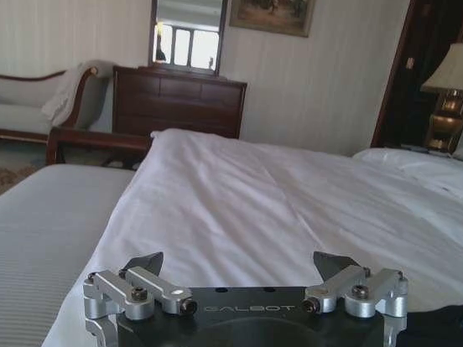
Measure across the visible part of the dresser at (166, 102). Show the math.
Actual span: about 114.8 cm
Edges: (113, 100), (242, 106)
Span in pixels = sqrt((242 - 113)^2 + (106 - 100)^2) = 129 px
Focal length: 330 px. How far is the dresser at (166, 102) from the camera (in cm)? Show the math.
Depth = focal length * actual span / span in pixels = 330 * 114.8 / 129 = 293.7 cm
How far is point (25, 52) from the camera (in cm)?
314.7
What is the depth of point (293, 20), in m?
3.256
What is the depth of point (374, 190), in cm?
105.3
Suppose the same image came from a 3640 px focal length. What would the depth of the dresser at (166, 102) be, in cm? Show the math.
Depth = focal length * actual span / span in pixels = 3640 * 114.8 / 129 = 3239.3 cm
